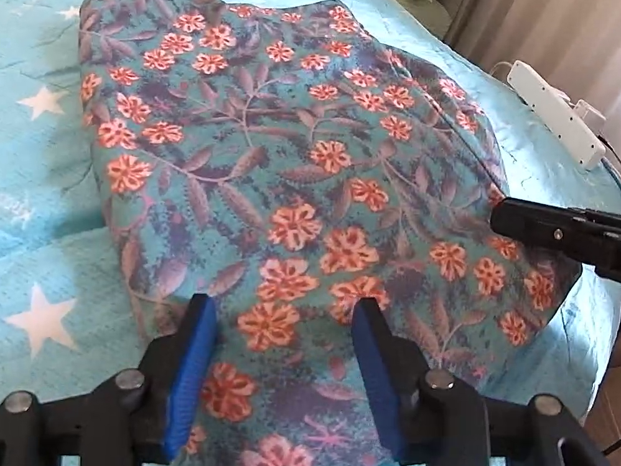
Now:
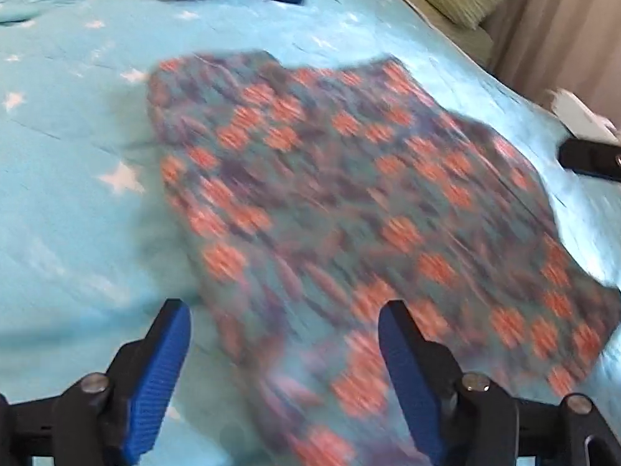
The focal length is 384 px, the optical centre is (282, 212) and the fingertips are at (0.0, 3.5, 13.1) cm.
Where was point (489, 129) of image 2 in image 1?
[436, 69]
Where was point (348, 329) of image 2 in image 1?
[261, 255]
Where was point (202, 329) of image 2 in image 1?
[103, 250]
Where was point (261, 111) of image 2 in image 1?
[191, 37]
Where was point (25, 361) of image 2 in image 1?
out of view
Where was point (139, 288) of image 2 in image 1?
[44, 207]
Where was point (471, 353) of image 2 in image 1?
[406, 286]
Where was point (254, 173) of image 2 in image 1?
[175, 92]
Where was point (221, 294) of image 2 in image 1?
[122, 211]
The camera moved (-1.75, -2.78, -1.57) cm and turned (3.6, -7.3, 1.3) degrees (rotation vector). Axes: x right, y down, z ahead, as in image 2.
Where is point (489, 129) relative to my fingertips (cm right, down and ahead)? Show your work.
Same point in image 1: (436, 69)
Lens distortion: too large to triangulate
Estimated depth: about 25.4 cm
Right of the camera: about 15.6 cm
Down from the camera: about -6.3 cm
From the fingertips = (right, down, depth) - fingertips = (15.6, -6.3, 25.4) - (0.0, 3.5, 13.1) = (15.6, -9.8, 12.3) cm
If I closed now, would that point be between the fingertips? no
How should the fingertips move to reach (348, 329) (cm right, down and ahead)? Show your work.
Same point in image 1: (261, 255)
Lens distortion: too large to triangulate
Estimated depth: about 16.5 cm
Right of the camera: about 2.9 cm
Down from the camera: about 5.2 cm
From the fingertips = (right, down, depth) - fingertips = (2.9, 5.2, 16.5) - (0.0, 3.5, 13.1) = (2.9, 1.7, 3.4) cm
If I closed now, would that point be between the fingertips? no
